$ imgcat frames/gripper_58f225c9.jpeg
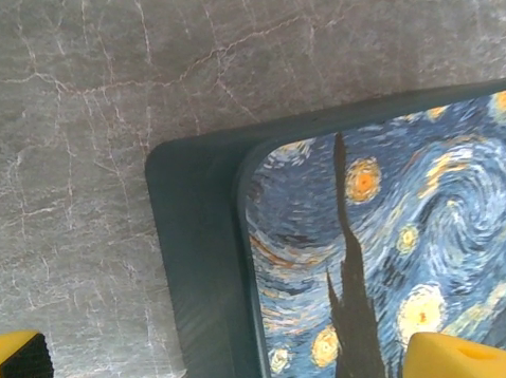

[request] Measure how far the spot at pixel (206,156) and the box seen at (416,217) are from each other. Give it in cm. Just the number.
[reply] 6.6
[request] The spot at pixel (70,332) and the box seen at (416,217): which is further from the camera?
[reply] spot at pixel (70,332)
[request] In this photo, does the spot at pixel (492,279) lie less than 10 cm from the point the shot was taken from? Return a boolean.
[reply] false
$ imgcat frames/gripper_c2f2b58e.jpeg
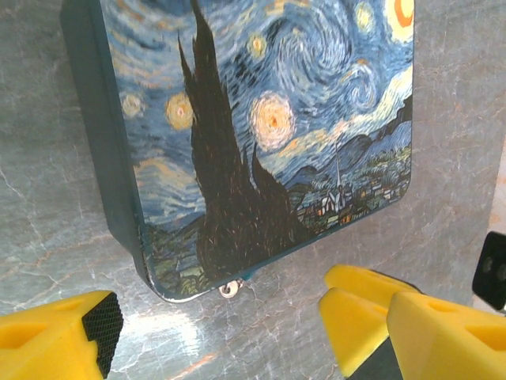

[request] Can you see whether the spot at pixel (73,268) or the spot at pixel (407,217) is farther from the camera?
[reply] spot at pixel (407,217)
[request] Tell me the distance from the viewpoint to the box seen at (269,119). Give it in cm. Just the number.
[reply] 12.5
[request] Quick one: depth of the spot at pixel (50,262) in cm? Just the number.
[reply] 15.3
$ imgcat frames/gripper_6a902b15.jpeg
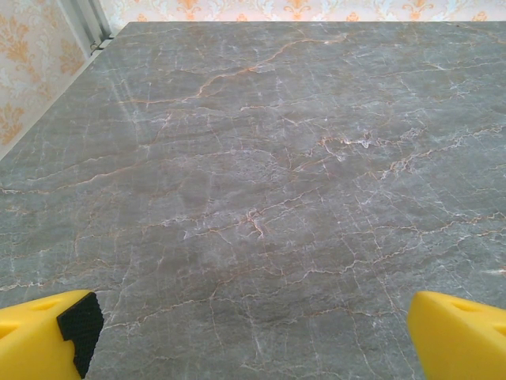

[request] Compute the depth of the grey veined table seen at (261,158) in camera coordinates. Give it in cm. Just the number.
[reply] 23.9
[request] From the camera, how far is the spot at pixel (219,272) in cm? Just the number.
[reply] 18.3
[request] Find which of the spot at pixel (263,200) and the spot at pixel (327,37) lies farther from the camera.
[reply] spot at pixel (327,37)
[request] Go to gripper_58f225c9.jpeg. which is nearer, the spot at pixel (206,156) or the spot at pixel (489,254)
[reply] spot at pixel (206,156)
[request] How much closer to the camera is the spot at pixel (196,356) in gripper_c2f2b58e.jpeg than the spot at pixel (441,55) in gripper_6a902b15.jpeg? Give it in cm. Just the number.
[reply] 10.0
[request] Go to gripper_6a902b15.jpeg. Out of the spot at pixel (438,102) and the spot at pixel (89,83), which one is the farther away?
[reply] spot at pixel (89,83)
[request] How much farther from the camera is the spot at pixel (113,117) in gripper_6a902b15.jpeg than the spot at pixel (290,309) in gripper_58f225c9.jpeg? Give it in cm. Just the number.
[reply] 18.1
